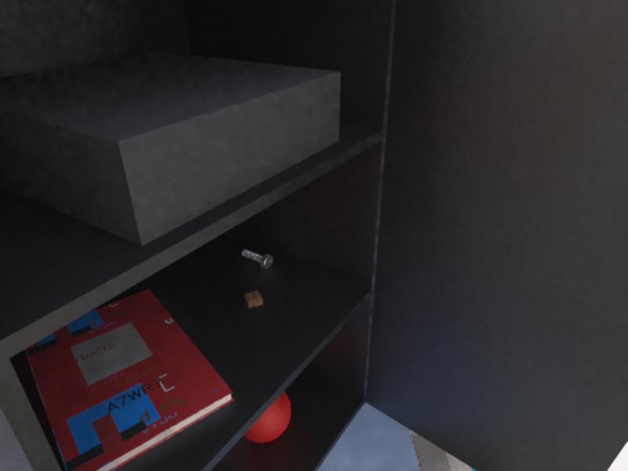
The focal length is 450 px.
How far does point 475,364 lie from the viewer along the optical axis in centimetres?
53.8

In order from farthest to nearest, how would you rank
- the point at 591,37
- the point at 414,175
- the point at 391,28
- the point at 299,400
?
1. the point at 299,400
2. the point at 414,175
3. the point at 391,28
4. the point at 591,37

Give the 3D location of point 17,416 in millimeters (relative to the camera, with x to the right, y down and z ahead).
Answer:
(-147, 90, 224)

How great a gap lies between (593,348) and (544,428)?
131 millimetres

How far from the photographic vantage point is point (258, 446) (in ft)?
2.070

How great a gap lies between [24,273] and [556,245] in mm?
423

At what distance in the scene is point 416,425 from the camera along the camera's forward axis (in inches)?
25.57

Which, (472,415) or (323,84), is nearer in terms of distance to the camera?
(323,84)

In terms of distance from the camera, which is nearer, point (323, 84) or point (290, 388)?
point (323, 84)

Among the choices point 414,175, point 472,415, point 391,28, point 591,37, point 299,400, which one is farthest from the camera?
point 299,400

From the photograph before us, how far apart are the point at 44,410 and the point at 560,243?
1.672 ft

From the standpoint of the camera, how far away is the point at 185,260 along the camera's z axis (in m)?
0.655

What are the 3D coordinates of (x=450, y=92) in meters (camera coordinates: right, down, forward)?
(0.130, -0.136, 0.428)

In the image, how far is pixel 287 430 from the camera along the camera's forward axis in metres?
0.652

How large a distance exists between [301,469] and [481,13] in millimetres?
568

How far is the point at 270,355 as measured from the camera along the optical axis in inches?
19.27

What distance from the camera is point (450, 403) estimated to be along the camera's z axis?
1.931ft

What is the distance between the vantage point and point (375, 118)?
485mm

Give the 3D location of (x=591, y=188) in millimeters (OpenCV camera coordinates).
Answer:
(236, -40, 384)

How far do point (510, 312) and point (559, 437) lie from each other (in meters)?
0.159

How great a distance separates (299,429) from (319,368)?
102 mm

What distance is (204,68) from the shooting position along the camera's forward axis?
17.17 inches

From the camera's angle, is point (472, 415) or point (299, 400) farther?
point (299, 400)
